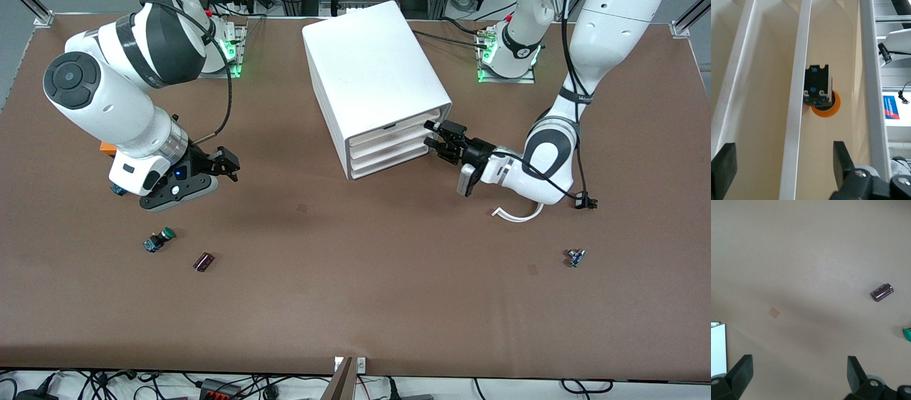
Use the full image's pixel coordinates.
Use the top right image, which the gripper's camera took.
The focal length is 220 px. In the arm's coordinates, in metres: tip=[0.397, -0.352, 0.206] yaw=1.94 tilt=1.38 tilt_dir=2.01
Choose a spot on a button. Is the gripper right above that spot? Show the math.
Button: at (821, 93)
Going straight down, the gripper lands at: (785, 150)
Gap right in the image ≈ 0.075 m
Gap up in the image ≈ 0.032 m
Image right, in the arm's axes = (cos(yaw), sin(yaw)) = (cos(1.94), sin(1.94)) = (-0.361, 0.933)
Image up, in the arm's axes = (-sin(yaw), cos(yaw)) = (-0.933, -0.361)
Move = gap right × image right + gap up × image up = 0.075 × (-0.361, 0.933) + 0.032 × (-0.933, -0.361) = (-0.057, 0.058) m
Goal = tip + move = (0.397, -0.352) + (-0.057, 0.058) = (0.340, -0.294) m
Length of the move = √((-0.057)² + 0.058²) = 0.081 m
Lined up (within 0.02 m)? 0.081 ≥ 0.02, so no
